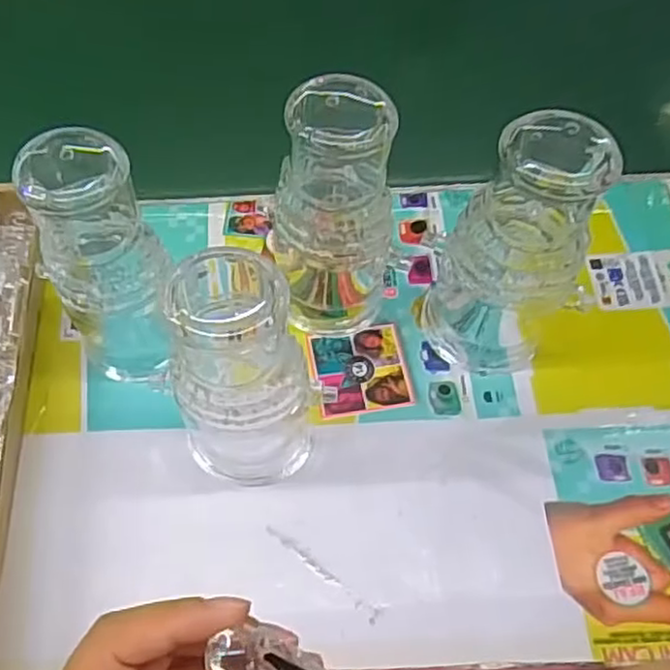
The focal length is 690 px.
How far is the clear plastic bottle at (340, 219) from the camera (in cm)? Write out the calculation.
Endpoints: (350, 74), (319, 332)
Real span ≈ 15.3 cm
Span in the image = √((350 - 319)² + (332 - 74)²) = 260 px
Distance = focal length × real span / span in the image = 690 × 15.3 / 260 = 40.6 cm
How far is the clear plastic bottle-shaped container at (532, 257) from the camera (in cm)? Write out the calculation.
Endpoints: (595, 120), (450, 363)
Real span ≈ 16.1 cm
Span in the image = √((595 - 450)² + (363 - 120)²) = 283 px
Distance = focal length × real span / span in the image = 690 × 16.1 / 283 = 39.3 cm
